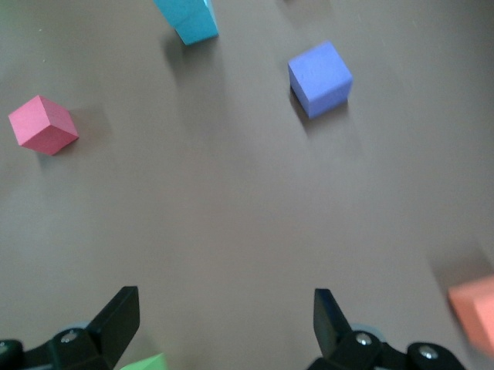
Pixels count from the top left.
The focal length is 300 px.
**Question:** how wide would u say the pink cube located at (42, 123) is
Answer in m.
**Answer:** 0.091

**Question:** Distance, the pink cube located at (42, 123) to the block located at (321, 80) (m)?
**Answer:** 0.413

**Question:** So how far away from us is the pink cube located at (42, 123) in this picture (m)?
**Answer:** 0.448

